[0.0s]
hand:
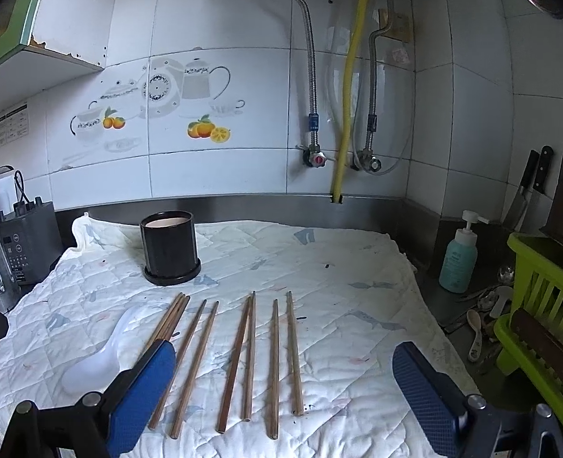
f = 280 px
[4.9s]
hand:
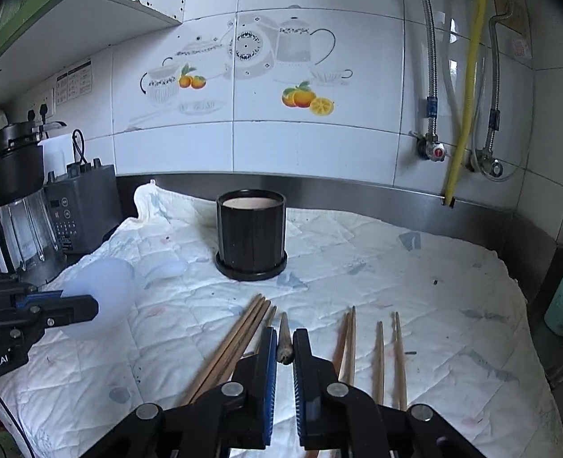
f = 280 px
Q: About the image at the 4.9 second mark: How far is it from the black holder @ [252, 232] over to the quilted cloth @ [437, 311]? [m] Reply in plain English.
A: I'd say 0.287 metres.
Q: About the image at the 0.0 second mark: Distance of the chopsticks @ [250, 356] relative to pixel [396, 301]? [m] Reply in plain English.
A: ~0.269 metres
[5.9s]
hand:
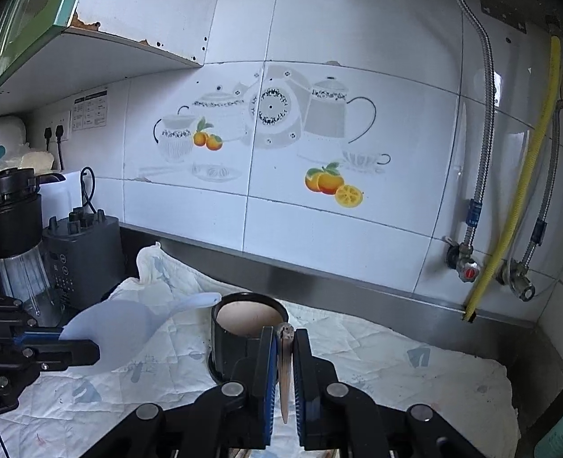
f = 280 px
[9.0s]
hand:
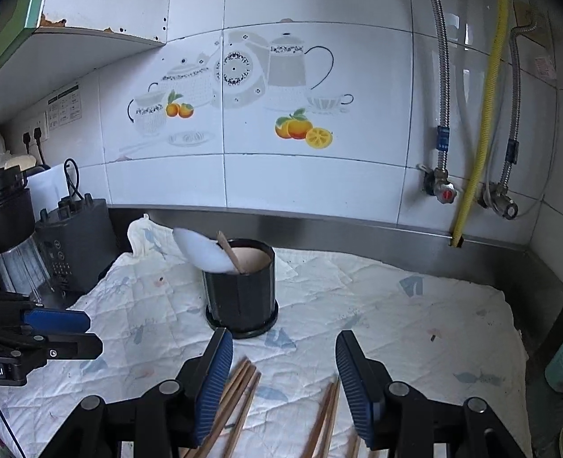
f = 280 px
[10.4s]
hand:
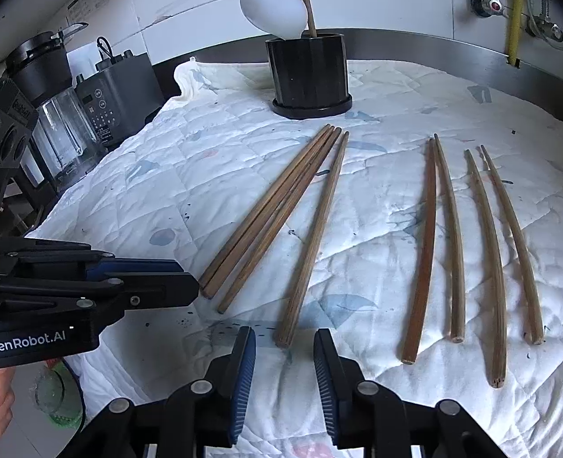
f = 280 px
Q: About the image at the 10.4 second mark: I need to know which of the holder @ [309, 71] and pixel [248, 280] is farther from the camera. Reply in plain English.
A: The farther one is the holder @ [309, 71].
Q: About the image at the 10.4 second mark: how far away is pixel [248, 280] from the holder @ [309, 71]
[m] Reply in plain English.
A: They're about 0.274 metres apart.
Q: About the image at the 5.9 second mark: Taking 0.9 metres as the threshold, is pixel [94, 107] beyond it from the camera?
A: No
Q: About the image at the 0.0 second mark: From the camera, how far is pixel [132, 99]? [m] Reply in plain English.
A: That's 0.543 metres.
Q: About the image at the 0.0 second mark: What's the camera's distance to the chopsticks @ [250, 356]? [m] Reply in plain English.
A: Maybe 0.304 metres.
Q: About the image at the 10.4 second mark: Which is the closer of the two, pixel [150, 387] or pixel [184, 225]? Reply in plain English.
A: Pixel [150, 387] is closer.
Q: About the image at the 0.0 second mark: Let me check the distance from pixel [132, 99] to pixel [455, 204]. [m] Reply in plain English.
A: The distance is about 0.803 metres.
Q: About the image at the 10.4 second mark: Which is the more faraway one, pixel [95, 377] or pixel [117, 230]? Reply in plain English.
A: Farther: pixel [117, 230]
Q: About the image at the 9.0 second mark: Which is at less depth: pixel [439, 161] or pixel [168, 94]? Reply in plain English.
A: The closer one is pixel [439, 161].
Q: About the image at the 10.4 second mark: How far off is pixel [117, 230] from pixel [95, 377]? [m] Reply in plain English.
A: Somewhere around 0.141 metres.
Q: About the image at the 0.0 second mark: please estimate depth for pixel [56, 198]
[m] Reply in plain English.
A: That's 0.583 metres.
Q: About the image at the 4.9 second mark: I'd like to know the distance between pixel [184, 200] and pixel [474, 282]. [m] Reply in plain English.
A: About 0.602 metres apart.
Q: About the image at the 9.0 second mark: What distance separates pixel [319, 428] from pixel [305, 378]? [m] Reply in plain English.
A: Roughly 0.075 metres.
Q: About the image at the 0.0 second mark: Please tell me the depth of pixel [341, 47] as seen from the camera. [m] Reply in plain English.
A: Estimated at 0.562 metres.
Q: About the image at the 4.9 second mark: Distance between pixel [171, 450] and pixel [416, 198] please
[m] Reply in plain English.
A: Estimated: 0.553 metres.
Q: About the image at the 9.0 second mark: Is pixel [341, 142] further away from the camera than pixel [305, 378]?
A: Yes
